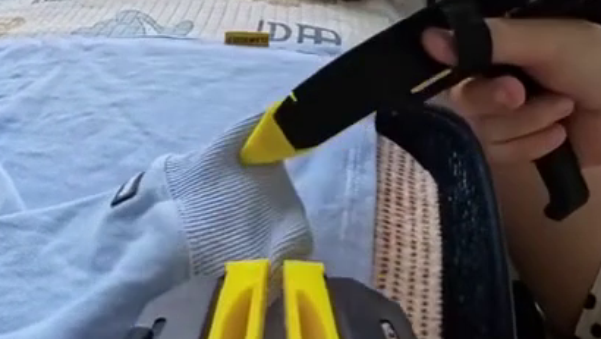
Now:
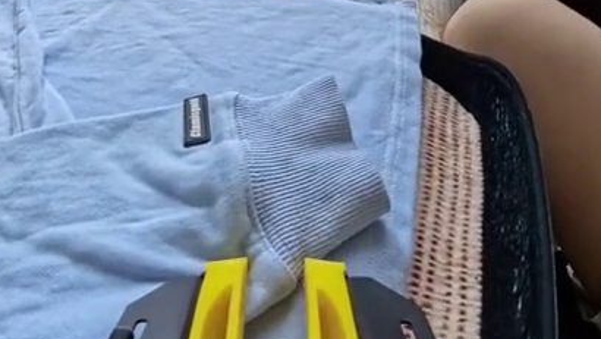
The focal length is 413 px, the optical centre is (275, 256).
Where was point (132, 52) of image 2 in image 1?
[80, 123]
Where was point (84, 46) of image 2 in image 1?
[31, 115]
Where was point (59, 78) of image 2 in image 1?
[6, 153]
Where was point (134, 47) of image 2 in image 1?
[81, 118]
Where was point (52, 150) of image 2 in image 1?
out of view
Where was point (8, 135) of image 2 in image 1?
out of view
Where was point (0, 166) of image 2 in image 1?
out of view
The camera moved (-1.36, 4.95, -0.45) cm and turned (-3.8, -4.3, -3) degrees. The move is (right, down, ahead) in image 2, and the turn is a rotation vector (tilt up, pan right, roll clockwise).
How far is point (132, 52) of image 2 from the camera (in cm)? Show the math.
Match in image 1: (80, 123)
Lens distortion: too large to triangulate
Estimated depth ~ 44.2 cm
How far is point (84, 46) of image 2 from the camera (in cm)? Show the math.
Match in image 1: (31, 115)
Lens distortion: too large to triangulate
Estimated depth ~ 44.9 cm
